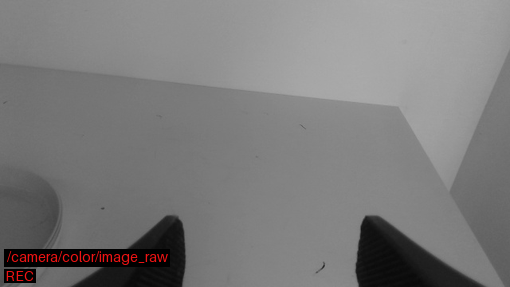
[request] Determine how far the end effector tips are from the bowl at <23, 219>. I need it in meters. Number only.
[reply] 0.294
